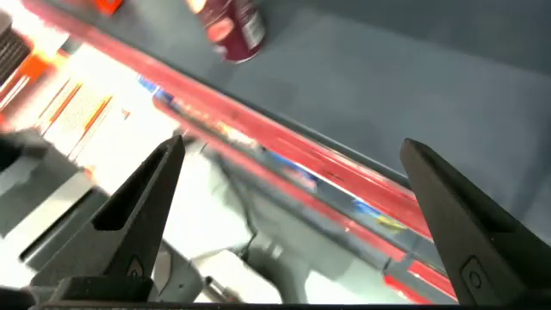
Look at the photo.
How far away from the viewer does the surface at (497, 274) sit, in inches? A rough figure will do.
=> Approximately 3 inches
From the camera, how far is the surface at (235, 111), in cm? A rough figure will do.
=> Approximately 32 centimeters
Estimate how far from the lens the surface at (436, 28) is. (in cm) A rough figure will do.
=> Approximately 28 centimeters
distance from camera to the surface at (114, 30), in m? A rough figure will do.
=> Approximately 0.40 meters
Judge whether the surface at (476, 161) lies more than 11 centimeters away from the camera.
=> Yes
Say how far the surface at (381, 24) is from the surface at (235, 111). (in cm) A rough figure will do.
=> Approximately 19 centimeters
